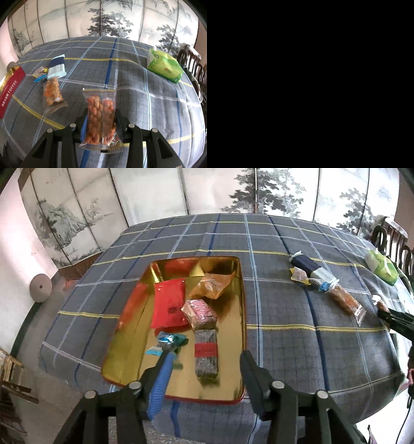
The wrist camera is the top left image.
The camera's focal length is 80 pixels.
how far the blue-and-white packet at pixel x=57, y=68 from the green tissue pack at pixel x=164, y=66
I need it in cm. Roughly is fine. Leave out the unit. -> 32
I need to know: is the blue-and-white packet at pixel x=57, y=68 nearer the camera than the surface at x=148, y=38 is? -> yes
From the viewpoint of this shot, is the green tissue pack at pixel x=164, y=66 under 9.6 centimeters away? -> no
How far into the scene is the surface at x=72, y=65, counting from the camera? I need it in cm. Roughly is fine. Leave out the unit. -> 23
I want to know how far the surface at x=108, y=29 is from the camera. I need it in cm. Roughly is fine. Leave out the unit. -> 75
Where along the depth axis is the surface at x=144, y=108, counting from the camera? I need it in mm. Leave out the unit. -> 139
